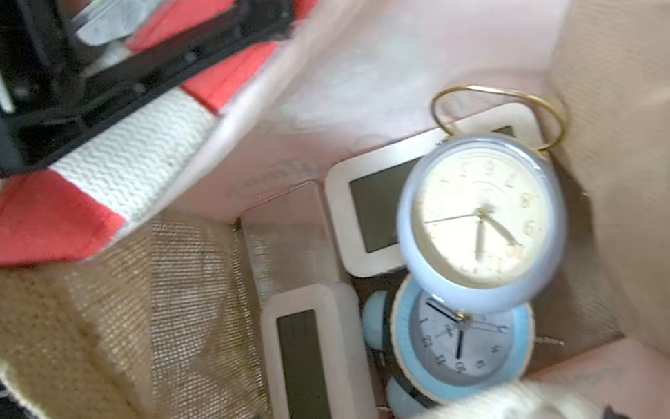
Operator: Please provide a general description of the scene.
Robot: The view looks down into a fabric-lined container holding several clocks and small devices. Two round analogue clocks overlap one another beside white rounded rectangular devices with dark grey screens. A black object and red-and-white woven fabric appear in the upper left corner.
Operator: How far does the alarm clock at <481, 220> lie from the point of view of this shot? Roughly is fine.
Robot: Looks like 22cm.
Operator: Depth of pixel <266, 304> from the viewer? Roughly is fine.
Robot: About 32cm from the camera.
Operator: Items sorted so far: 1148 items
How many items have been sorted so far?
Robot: 1148 items
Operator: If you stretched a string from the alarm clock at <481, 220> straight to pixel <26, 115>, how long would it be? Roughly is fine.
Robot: 17cm or so.
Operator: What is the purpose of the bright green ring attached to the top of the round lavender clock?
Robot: The ring on top of that clock is gold-coloured, not bright green.
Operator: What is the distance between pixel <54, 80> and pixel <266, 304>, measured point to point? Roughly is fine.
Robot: Around 21cm, point to point.
